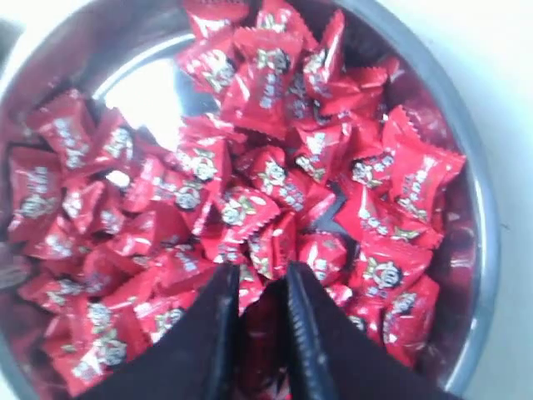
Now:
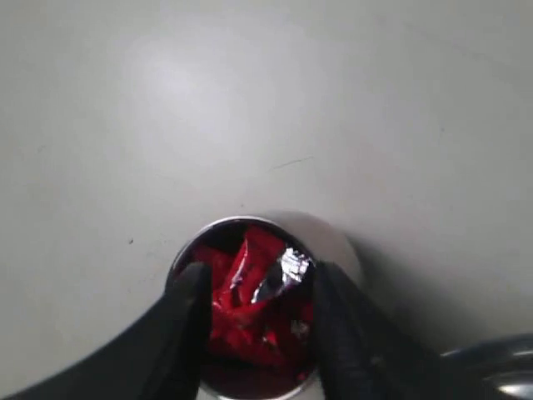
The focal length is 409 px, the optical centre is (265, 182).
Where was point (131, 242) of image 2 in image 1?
out of view
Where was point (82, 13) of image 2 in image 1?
out of view
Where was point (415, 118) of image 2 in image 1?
out of view
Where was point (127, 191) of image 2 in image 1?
out of view
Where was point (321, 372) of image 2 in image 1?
on the gripper
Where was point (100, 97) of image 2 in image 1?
out of view
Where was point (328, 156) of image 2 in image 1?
out of view
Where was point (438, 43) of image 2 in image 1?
out of view
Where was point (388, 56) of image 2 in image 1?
out of view
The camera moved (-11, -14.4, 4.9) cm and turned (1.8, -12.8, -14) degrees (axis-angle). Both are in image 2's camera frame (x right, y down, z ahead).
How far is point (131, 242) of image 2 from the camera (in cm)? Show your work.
Match in image 1: out of view, so can't triangulate
Depth ~ 26.4 cm
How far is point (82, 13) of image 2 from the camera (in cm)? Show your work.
Match in image 1: out of view, so can't triangulate
Depth ~ 30.0 cm
